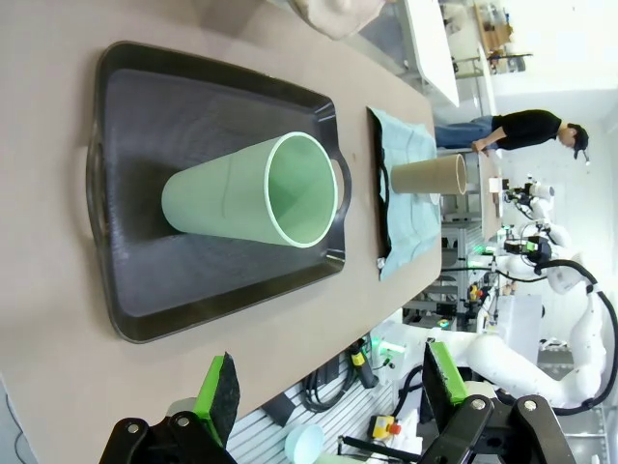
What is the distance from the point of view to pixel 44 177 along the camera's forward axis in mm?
237

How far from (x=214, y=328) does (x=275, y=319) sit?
10.8cm

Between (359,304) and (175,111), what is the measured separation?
1.609 ft

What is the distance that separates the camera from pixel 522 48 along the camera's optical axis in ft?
10.311

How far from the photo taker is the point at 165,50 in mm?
300

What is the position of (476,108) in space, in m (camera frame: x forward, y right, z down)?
(3.298, 1.782, -1.381)

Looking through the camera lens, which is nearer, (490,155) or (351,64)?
(351,64)

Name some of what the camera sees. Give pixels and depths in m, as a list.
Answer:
- red button (392, 427): 1.024 m

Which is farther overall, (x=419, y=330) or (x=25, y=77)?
(x=419, y=330)

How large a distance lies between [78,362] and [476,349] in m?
0.923

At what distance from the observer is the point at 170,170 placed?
342 millimetres

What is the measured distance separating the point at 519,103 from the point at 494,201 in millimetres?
2005

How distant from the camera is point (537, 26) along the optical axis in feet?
9.759

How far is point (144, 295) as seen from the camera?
32.0 cm

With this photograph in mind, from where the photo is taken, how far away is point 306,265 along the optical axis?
1.741ft

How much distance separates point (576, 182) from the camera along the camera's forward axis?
341.6 centimetres

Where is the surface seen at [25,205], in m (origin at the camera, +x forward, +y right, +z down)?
(0.224, -0.237, -0.027)

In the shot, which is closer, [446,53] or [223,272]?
[223,272]
